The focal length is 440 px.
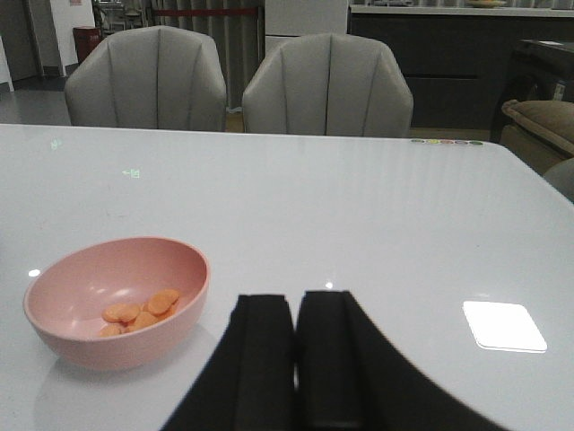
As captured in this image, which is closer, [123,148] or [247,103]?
[123,148]

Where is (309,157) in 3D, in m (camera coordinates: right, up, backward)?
(0.045, 0.083, -0.778)

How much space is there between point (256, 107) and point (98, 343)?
985 millimetres

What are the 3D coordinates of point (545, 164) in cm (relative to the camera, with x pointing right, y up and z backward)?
(73.5, 11.3, -125.3)

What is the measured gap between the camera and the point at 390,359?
3.45 inches

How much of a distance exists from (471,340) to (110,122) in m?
1.214

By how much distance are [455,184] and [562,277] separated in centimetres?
23.9

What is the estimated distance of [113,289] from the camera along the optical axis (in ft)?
1.276

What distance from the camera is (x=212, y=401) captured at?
79mm

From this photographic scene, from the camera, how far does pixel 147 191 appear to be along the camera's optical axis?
636 millimetres

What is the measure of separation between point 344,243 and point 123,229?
0.267 metres

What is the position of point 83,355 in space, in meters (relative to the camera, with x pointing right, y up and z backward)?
(-0.132, -0.098, -0.292)

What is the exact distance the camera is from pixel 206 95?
4.065 feet

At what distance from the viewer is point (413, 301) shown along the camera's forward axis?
16.43 inches

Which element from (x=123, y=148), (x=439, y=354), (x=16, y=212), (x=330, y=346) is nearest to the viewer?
(x=330, y=346)

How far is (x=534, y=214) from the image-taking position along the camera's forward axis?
1.912ft

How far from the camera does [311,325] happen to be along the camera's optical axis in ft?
0.342

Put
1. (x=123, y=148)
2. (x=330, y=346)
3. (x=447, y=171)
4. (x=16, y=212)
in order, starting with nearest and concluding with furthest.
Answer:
1. (x=330, y=346)
2. (x=16, y=212)
3. (x=447, y=171)
4. (x=123, y=148)

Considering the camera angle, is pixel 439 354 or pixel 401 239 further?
pixel 401 239

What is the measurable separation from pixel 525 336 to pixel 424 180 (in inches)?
13.62

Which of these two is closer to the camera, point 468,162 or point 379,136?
point 468,162

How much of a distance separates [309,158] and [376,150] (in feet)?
0.437

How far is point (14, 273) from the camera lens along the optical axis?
0.449 meters
